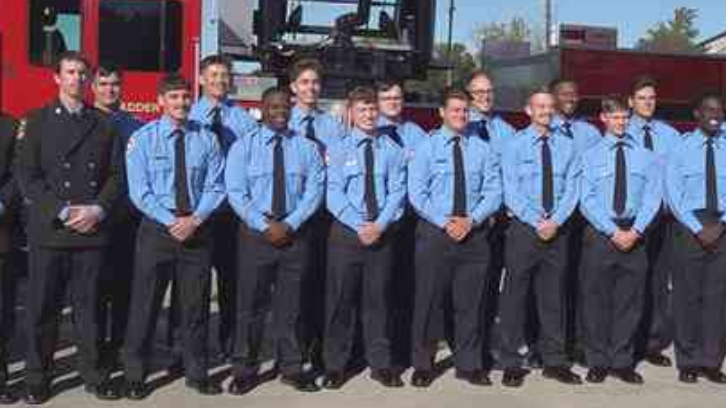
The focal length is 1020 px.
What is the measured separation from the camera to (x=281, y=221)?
5956 mm

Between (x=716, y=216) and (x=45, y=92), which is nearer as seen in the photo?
(x=716, y=216)

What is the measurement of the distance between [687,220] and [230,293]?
9.69 feet

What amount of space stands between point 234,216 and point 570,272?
7.35 ft

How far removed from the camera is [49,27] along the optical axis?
26.3 ft

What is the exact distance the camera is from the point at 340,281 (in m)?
6.09

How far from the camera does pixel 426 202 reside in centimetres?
622

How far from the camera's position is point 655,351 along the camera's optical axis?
6919 millimetres

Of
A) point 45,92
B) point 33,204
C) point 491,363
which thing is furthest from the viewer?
point 45,92

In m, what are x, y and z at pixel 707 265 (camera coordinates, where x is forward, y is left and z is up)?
(6.36, -2.19, -0.39)

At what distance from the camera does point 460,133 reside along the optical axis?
6.31 metres

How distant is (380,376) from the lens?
6.21 m

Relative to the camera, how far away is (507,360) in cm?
628

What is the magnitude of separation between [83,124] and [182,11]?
2.56 m

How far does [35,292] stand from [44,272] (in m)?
0.13

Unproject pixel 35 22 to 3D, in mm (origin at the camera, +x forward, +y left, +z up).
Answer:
(7984, 2505, 1393)

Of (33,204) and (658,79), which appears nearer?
(33,204)

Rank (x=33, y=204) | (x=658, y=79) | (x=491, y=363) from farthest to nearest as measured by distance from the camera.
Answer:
(x=658, y=79) → (x=491, y=363) → (x=33, y=204)

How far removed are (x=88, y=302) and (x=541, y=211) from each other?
2715 millimetres

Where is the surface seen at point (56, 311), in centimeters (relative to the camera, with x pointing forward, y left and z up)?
(583, 170, -60)

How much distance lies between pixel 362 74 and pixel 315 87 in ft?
8.09

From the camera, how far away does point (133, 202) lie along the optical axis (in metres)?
5.92

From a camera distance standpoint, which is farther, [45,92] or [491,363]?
[45,92]
